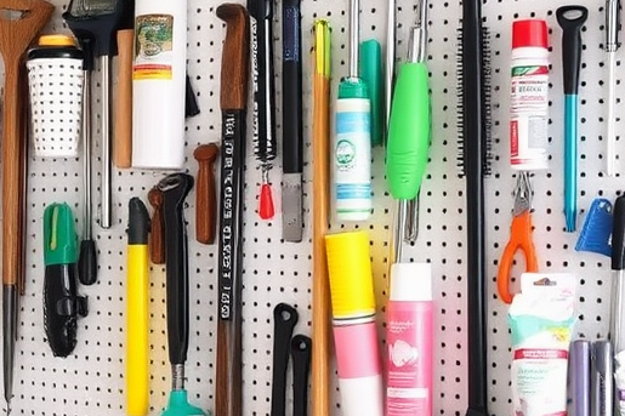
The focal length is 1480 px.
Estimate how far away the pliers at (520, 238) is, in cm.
208.0
